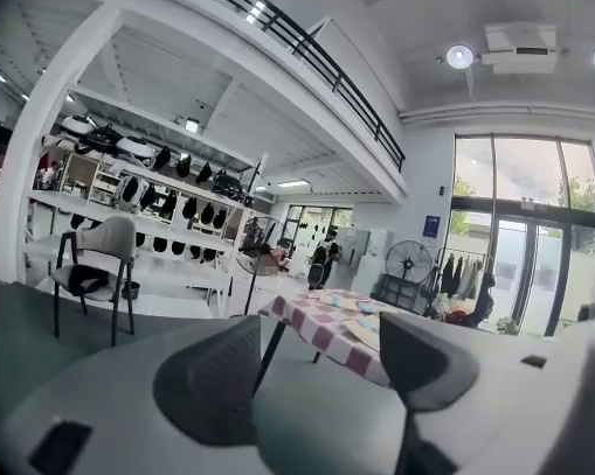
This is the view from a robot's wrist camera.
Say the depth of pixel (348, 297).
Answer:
38.9 inches
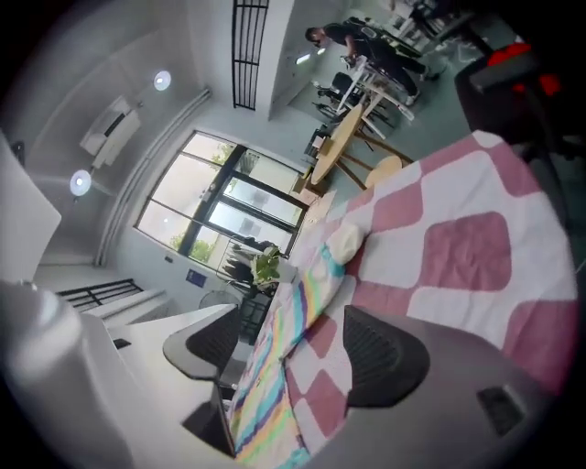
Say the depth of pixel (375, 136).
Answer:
62.9 inches
